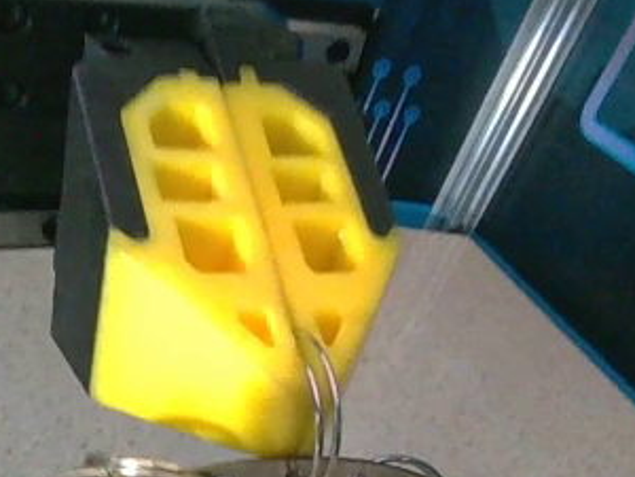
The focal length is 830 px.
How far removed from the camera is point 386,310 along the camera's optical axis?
27.04 inches

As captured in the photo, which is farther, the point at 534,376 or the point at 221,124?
the point at 534,376

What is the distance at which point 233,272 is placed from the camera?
13.2 cm

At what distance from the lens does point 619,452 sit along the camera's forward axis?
2.056ft

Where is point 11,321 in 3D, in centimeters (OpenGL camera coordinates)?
(-18.8, -5.0, -49.1)

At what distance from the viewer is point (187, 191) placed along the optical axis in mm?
135

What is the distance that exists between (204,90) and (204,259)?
3.2cm

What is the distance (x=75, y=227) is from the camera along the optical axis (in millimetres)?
140

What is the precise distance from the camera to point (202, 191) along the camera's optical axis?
136 mm

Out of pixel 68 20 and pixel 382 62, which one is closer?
pixel 68 20

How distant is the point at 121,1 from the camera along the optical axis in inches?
6.05

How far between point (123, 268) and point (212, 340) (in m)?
0.017

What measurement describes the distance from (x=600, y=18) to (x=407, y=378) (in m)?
0.448

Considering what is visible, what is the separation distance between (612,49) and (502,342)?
0.316 metres

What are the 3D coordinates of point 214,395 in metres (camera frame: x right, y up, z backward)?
(-0.016, -0.024, -0.123)

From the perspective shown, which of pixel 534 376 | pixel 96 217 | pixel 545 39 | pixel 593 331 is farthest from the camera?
pixel 545 39

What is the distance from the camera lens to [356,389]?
0.569m

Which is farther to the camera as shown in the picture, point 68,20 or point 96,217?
point 68,20

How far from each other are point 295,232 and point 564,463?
1.666ft

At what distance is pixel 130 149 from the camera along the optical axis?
0.430 ft

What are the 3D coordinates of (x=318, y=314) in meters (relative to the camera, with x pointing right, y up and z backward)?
(0.000, -0.012, -0.129)

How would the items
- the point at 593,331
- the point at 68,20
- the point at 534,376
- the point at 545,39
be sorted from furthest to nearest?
the point at 545,39
the point at 593,331
the point at 534,376
the point at 68,20

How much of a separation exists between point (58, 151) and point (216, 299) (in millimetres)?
66
